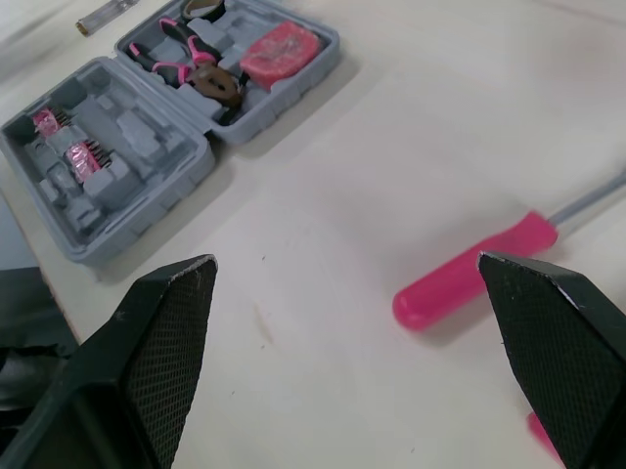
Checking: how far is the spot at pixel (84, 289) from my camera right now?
246 millimetres
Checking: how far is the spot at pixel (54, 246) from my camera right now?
272 millimetres
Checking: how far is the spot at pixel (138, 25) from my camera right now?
361 millimetres
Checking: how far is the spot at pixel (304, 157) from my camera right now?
255 millimetres
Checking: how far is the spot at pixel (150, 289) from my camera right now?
72 millimetres
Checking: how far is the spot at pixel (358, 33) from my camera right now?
302 millimetres
